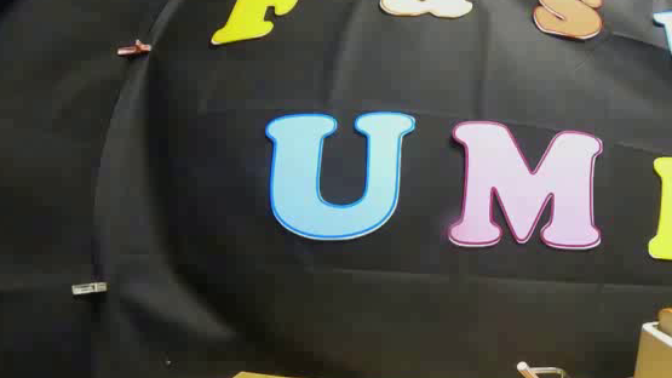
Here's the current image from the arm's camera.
[request] How far off is the point at x=194, y=213 from whoever took this picture? Round it.
[reply] Around 0.90 m.
[request] How far off is the point at x=252, y=192 from whoever took this picture? Round it.
[reply] Around 0.87 m.
[request] How far off is the point at x=533, y=170 from whoever took this picture? Round it.
[reply] Around 0.77 m.
[request] How far off is the point at x=187, y=169 from whoever took this picture? Round it.
[reply] Around 0.92 m.
[request] How far off is the point at x=317, y=9 from whoever took this picture? Round it.
[reply] Around 0.96 m.
[request] How far off is the point at x=350, y=328 from whoever took this picture? Round it.
[reply] Around 0.78 m.
